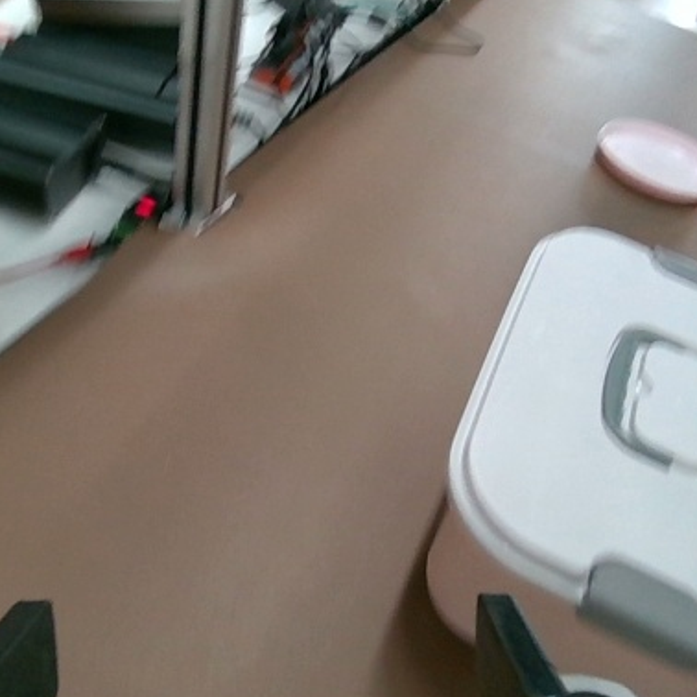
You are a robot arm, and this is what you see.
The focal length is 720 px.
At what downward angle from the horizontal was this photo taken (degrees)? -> 45 deg
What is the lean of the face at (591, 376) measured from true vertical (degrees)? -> 88 deg
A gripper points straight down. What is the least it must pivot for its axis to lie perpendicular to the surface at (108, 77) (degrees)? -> 2 deg
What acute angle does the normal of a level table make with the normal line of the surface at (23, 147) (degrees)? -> 4 deg
